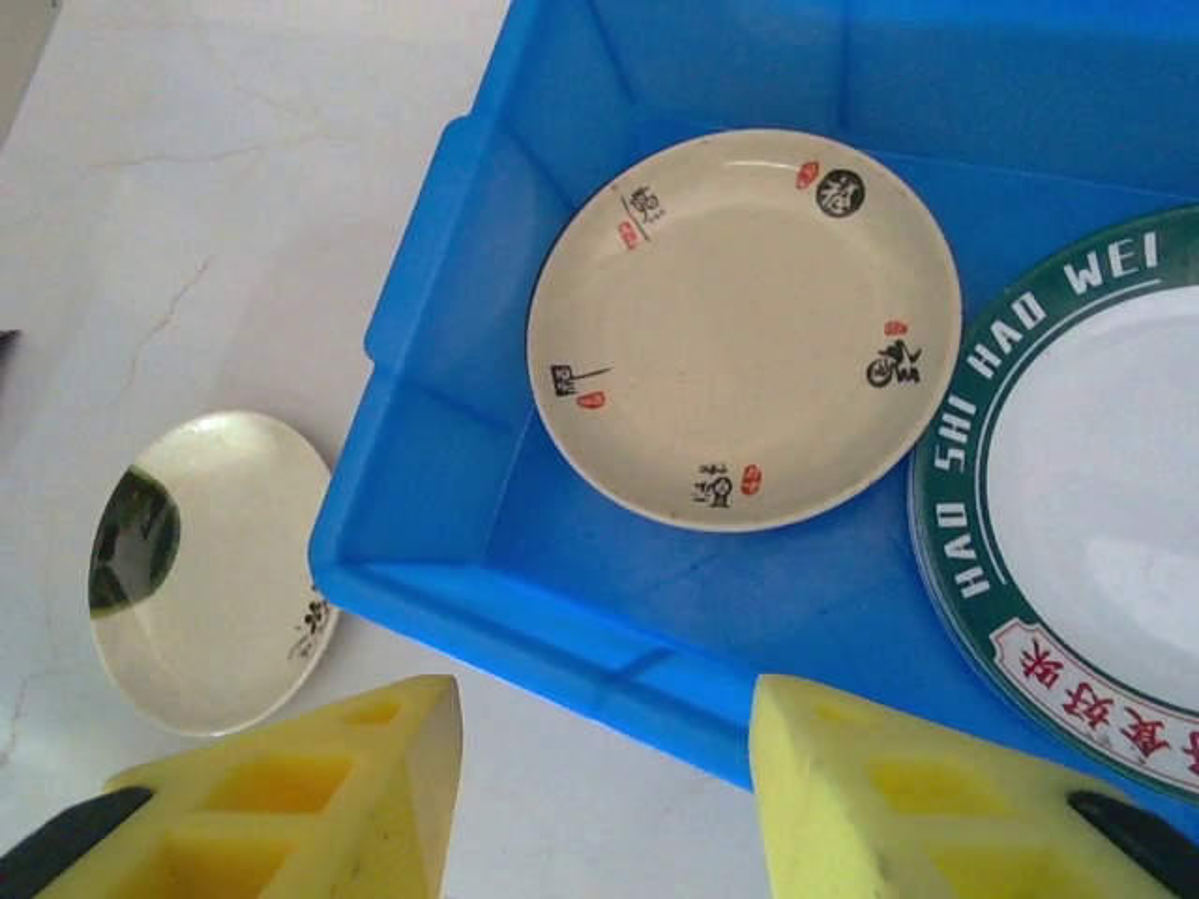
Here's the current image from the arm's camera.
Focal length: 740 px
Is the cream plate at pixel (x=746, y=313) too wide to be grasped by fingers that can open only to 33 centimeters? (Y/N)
N
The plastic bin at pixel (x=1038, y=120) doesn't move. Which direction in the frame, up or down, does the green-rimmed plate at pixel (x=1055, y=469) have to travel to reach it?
up
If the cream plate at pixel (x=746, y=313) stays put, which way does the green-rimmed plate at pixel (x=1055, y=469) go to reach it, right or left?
left
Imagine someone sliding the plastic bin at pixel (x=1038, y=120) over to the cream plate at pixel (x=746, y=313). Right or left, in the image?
left
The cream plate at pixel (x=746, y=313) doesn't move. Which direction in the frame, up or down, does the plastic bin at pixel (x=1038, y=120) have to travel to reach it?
down
